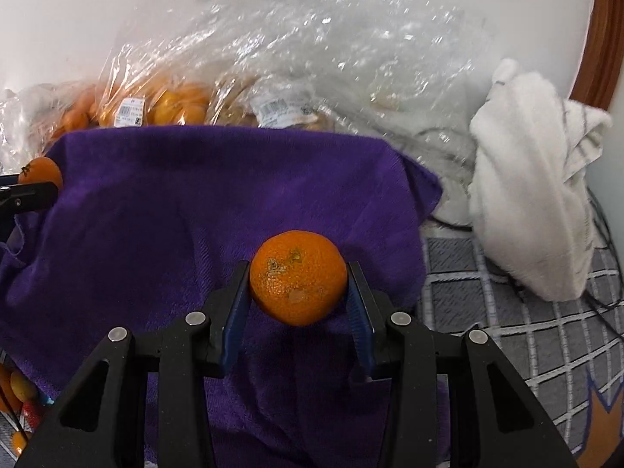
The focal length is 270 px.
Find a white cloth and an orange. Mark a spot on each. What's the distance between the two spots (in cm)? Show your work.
White cloth: at (526, 186), depth: about 12.4 cm
Orange: at (298, 273), depth: about 9.9 cm
Difference in the image plane: about 15.2 cm
Depth difference = 12.4 - 9.9 = 2.5 cm
Distance = sqrt(difference in the image plane^2 + depth difference^2) = sqrt(15.2^2 + 2.5^2) = 15.4 cm
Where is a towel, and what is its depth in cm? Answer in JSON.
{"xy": [157, 211], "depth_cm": 17.6}
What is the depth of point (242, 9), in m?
0.231
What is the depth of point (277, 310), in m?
0.096
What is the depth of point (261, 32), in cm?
23.9
